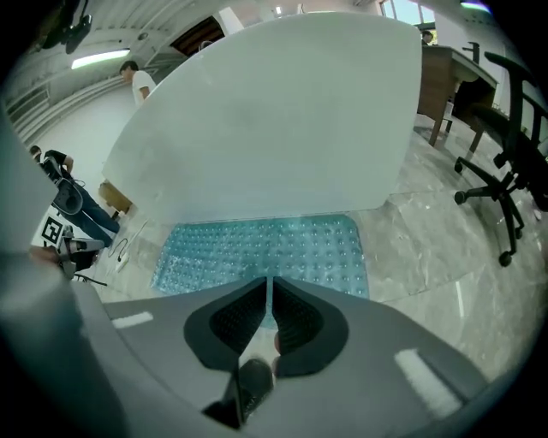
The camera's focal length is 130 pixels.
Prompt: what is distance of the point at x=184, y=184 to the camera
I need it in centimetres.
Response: Somewhere near 43.1 cm.

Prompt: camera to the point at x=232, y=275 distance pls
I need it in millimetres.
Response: About 442 mm.

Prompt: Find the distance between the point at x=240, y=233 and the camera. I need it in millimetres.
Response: Looks like 535 mm.

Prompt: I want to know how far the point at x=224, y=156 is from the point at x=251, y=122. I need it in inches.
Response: Straight line: 4.9 in.

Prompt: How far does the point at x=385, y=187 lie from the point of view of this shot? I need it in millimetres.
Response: Looks like 340 mm.

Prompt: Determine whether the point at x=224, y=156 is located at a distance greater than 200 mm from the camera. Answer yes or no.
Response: yes

